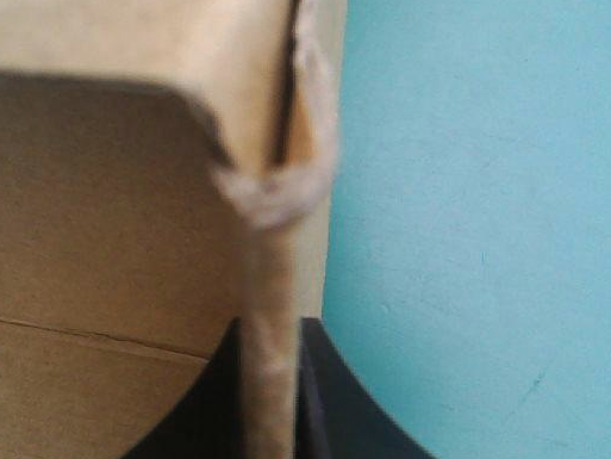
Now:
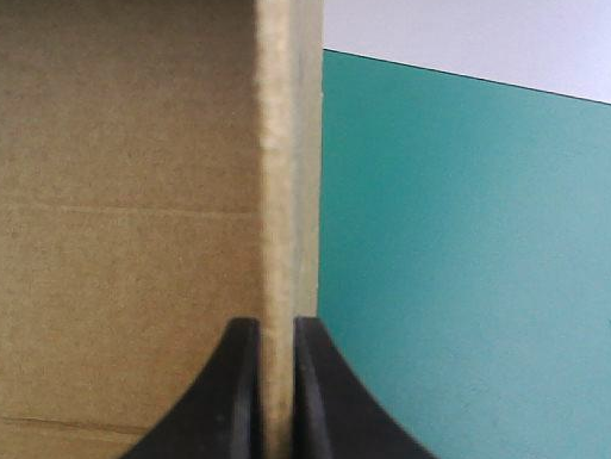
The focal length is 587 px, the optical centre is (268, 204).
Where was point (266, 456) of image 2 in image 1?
moved
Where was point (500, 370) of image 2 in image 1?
[535, 117]
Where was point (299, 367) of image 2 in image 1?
on the gripper
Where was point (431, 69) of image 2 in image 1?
out of view
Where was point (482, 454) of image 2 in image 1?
[500, 253]
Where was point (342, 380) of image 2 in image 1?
on the gripper
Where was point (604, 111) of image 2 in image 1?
out of view
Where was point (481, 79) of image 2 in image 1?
out of view
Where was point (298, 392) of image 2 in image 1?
on the gripper
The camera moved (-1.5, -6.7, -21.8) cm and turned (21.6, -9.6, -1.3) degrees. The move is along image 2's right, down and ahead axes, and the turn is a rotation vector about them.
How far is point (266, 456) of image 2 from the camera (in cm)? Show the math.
Same point in image 1: it moved, so can't triangulate
Depth by eye ≈ 9.6 cm
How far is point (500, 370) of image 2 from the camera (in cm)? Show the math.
Same point in image 1: (535, 117)
Lens distortion: small
Without the rotation = (535, 117) rotated by (-21.6, 9.6, 1.3) degrees = (672, 353)
Disparity in x = 672 − 500 = 172 px
Pixels from centre = 672 − 268 = 404 px
Depth = (focal length × move right − pixels from centre × move ahead) / disparity = (587 × (-1.5) − 404 × (-21.8)) / 172 = (-880.5 − (-8807.2)) / 172 = 7926.7 / 172 = 46.1 cm
